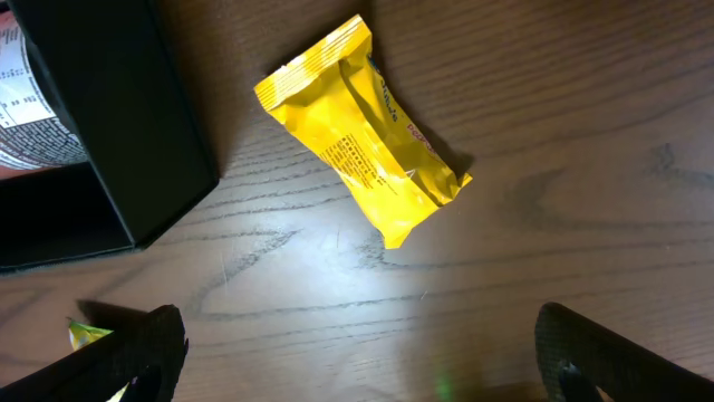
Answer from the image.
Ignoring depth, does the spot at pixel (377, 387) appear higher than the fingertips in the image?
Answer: No.
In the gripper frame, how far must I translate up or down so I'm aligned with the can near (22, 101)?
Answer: You'd move 4.8 centimeters up.
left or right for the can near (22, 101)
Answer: Easy: left.
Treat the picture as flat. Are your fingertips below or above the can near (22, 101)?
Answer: In the picture, the fingertips are below the can near (22, 101).
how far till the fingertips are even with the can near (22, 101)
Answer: Close to 6.6 centimeters.
